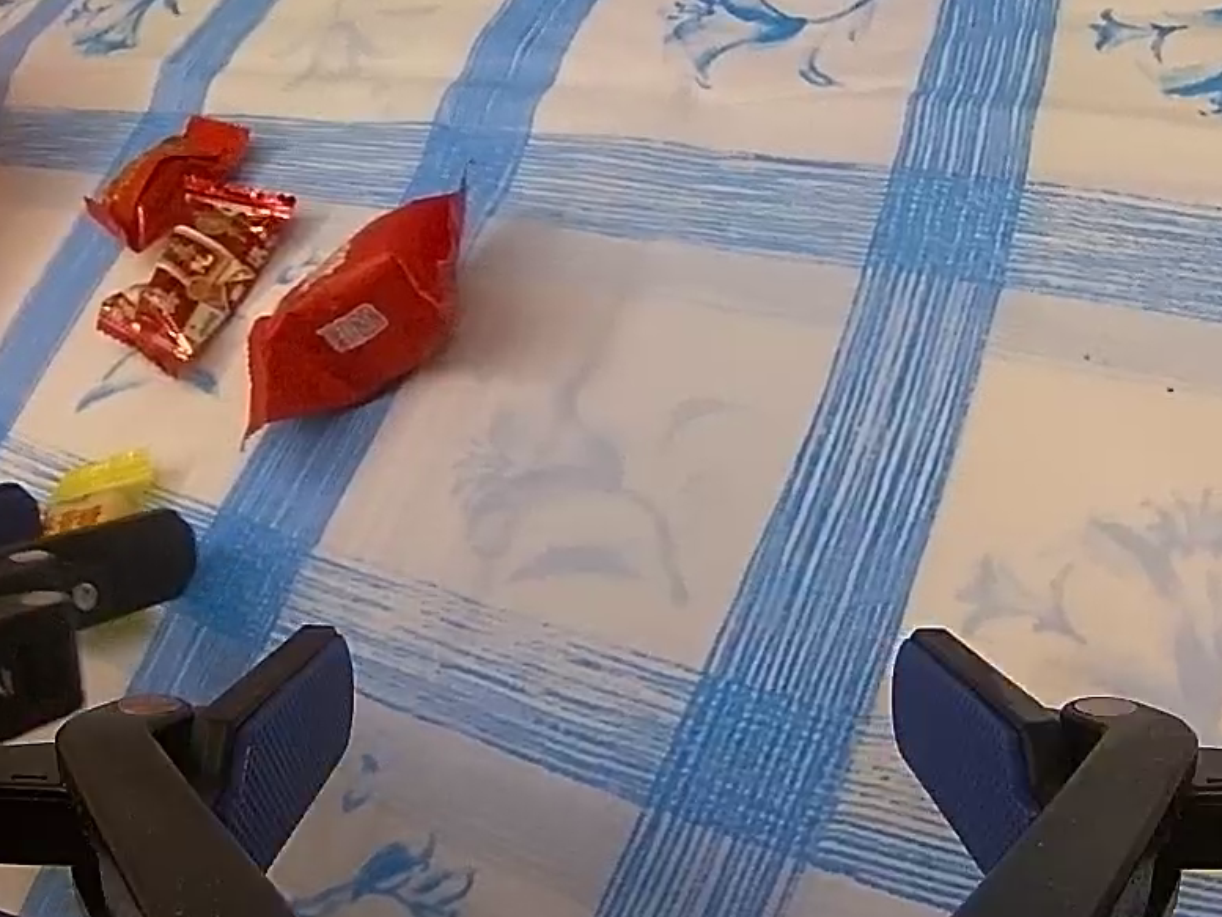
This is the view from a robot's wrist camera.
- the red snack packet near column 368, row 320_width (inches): 1.1
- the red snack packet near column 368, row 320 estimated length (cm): 6.1
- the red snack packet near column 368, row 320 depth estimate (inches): 9.2
